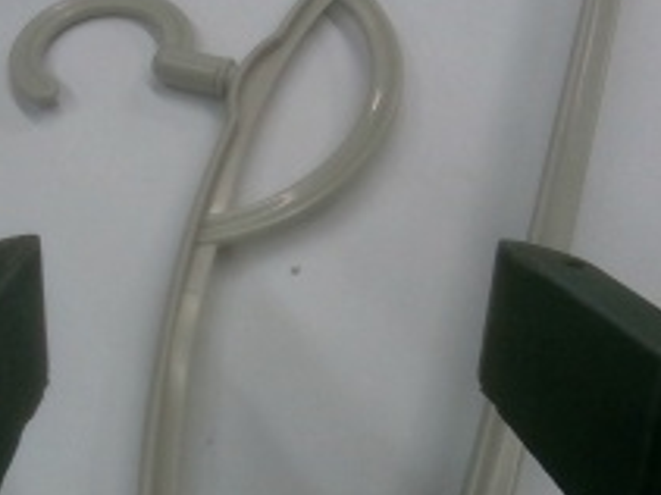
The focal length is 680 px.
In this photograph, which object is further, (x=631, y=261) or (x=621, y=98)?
(x=621, y=98)

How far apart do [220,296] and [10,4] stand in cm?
14.8

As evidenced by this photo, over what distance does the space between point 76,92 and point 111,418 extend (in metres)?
0.115

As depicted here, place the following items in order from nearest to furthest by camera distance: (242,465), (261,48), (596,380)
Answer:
(596,380), (242,465), (261,48)

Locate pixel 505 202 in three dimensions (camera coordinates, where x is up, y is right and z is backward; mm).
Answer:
(14, 51, -217)

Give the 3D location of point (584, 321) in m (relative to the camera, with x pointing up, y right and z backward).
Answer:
(-0.009, 0.029, -0.087)

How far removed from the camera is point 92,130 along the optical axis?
8.48 inches

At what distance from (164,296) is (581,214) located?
0.125 meters

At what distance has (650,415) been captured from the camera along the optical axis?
0.254ft

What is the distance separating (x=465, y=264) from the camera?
0.672ft

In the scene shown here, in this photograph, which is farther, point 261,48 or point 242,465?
point 261,48

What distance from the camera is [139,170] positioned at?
0.688 ft

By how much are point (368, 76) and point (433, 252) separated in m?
0.069

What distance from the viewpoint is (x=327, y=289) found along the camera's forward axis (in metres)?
0.196

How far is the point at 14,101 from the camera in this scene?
21.8 cm

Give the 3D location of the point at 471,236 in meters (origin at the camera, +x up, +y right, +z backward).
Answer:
(0.003, 0.040, -0.210)

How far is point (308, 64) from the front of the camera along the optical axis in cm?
23.8

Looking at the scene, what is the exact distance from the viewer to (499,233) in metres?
0.212

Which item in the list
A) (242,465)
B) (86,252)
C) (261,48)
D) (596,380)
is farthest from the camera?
(261,48)

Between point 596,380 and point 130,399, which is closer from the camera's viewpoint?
point 596,380

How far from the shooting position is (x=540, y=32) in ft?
0.833

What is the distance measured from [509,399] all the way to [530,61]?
0.570 feet
